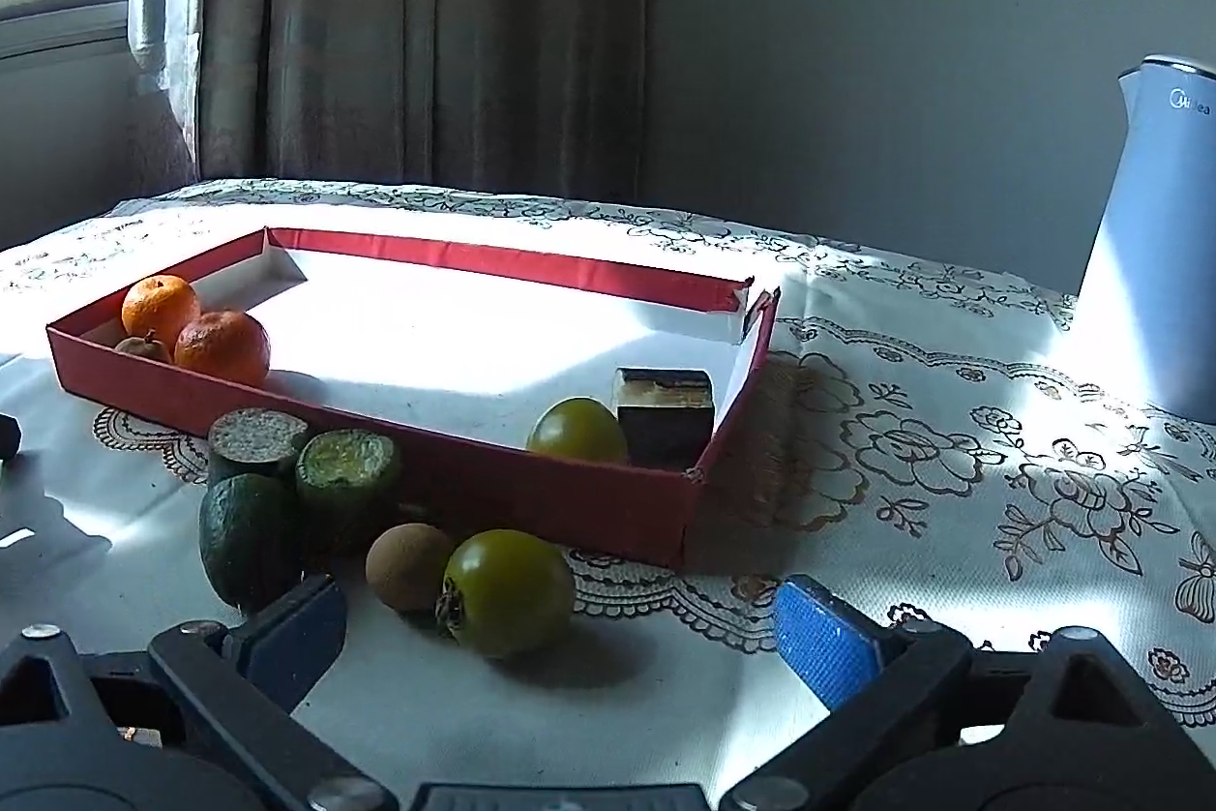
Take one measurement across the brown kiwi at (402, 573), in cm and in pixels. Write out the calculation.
Real size ~ 2.5 cm
Edges: (391, 607), (420, 523)
Size in pixels = sqrt((420 - 391)**2 + (607 - 523)**2) = 89 px
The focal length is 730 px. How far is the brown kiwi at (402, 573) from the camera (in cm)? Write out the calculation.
Depth = focal length * real size / size in pixels = 730 * 2.5 / 89 = 20.5 cm
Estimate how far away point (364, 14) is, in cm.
85.1
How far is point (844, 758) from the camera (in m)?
0.061
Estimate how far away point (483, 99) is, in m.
1.029
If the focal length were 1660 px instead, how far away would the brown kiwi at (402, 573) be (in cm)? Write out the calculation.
Depth = focal length * real size / size in pixels = 1660 * 2.5 / 89 = 46.6 cm
